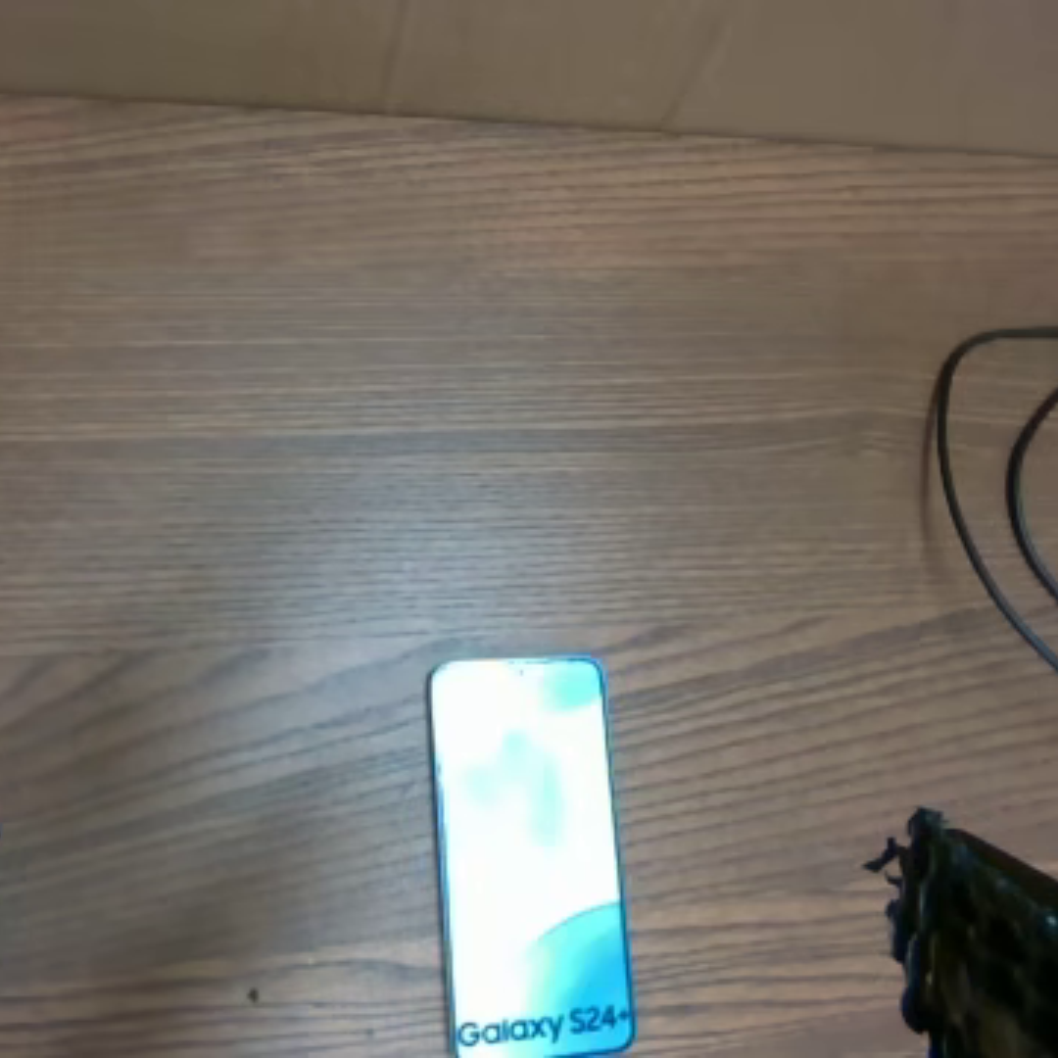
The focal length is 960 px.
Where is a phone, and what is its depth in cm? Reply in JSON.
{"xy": [454, 859], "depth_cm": 38.1}
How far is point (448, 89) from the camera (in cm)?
44.9
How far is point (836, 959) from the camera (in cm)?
41.2
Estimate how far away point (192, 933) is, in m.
0.364
